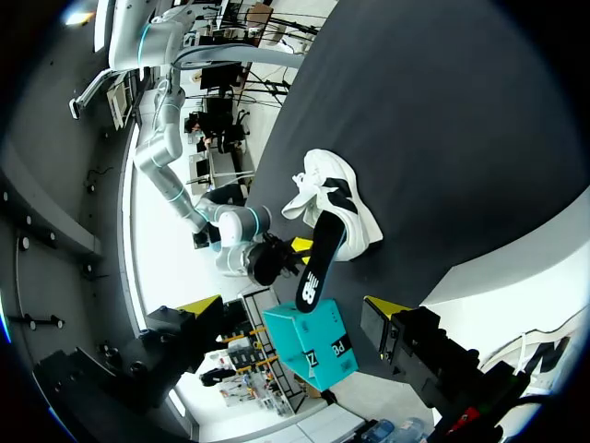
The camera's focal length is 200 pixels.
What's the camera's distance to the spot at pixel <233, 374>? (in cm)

194.2 cm.

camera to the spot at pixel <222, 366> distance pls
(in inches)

98.7 in.

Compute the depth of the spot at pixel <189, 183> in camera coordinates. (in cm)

317.8 cm.

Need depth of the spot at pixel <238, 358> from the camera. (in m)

2.289 m.

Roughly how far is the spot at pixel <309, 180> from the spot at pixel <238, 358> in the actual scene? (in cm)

288.2 cm.

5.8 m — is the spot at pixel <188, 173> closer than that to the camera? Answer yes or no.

Yes.

